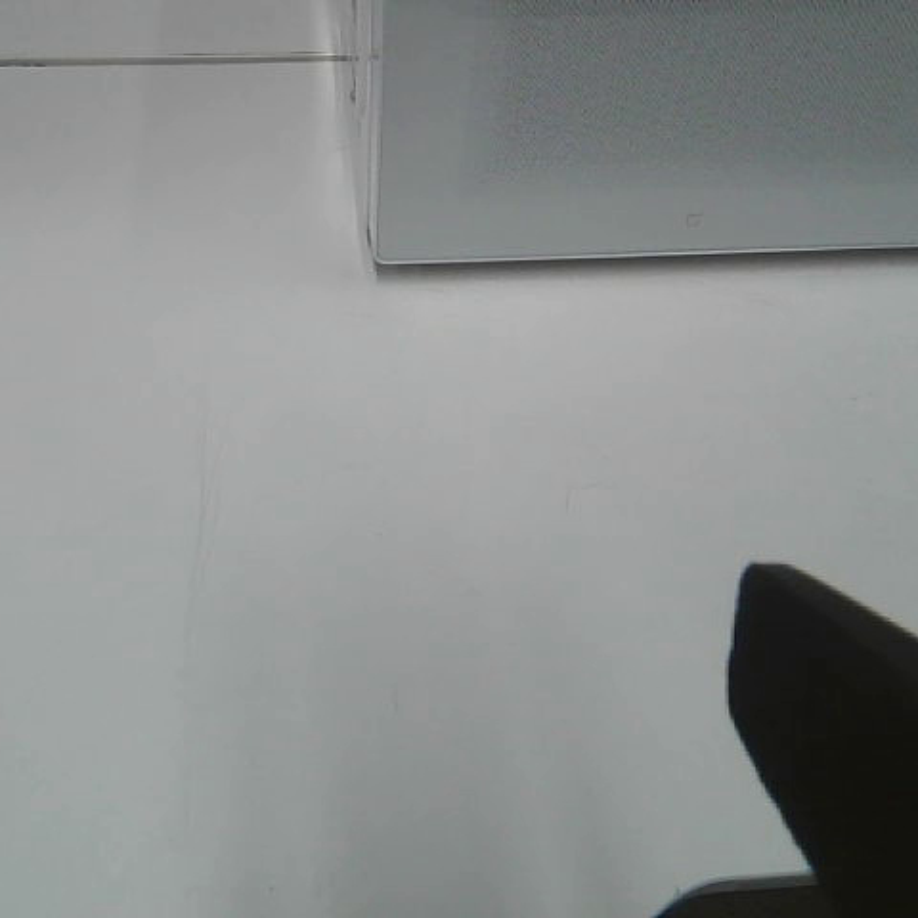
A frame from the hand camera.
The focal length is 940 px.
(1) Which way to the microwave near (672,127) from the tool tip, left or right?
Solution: Right.
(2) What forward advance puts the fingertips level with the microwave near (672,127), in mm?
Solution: Looks like 397 millimetres.
